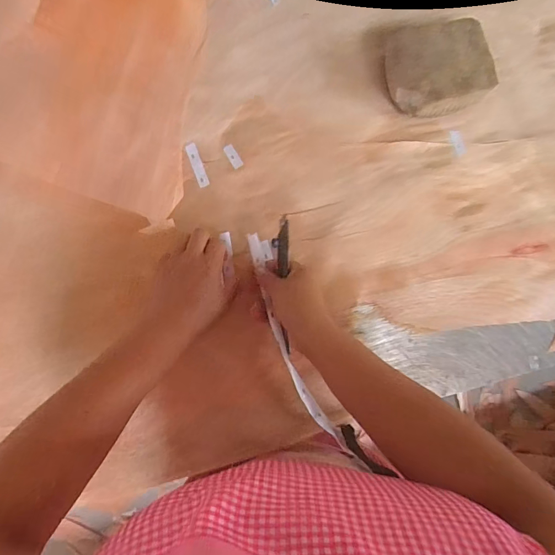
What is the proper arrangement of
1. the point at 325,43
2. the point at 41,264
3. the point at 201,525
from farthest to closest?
1. the point at 325,43
2. the point at 41,264
3. the point at 201,525

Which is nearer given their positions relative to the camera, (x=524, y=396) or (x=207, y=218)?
(x=207, y=218)

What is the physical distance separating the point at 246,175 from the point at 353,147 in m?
0.143

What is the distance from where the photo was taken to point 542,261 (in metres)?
0.496

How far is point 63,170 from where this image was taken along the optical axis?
0.483 meters

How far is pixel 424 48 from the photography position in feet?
1.549

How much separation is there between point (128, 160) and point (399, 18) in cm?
40.1

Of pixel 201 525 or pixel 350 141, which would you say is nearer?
pixel 201 525

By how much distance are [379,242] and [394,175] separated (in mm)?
90

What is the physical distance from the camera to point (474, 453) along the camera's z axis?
0.963 ft

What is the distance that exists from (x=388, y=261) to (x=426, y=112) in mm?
198

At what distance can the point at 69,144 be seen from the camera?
48.9 cm

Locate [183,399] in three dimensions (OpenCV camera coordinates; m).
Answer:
(-0.115, 0.149, 0.469)

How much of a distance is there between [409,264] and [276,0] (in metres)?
0.406

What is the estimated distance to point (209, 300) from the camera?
40.1cm

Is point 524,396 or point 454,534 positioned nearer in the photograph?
point 454,534

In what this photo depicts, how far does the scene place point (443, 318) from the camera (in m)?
0.492

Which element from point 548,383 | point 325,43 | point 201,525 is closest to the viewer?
point 201,525

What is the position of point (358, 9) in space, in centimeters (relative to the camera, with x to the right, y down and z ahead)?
(11.2, -37.3, 53.4)

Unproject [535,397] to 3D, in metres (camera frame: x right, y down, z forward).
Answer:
(0.927, 0.430, 1.376)

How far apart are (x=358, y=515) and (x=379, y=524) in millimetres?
12

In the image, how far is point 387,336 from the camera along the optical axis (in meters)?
0.487

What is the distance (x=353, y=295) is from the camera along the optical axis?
1.565ft
